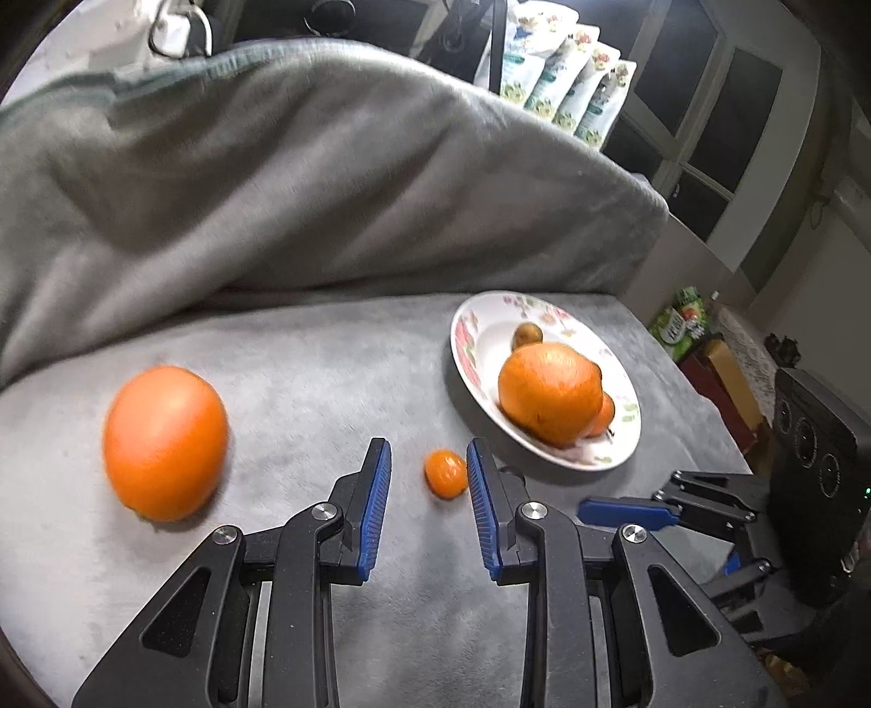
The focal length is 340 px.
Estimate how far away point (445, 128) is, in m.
0.194
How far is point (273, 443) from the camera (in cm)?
16.9
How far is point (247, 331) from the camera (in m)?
0.213
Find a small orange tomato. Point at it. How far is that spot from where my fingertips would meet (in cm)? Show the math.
Where the fingertips would meet: at (428, 449), depth ≈ 13.1 cm
Small orange tomato: at (446, 474), depth ≈ 17.4 cm
Ahead = object depth - fingertip depth = 17.4 - 13.1 = 4.3 cm
Right of the fingertips ≈ 1.0 cm
Down from the fingertips ≈ 2.6 cm
Distance = sqrt(ahead^2 + right^2 + down^2) = sqrt(4.3^2 + 1.0^2 + 2.6^2) = 5.1 cm
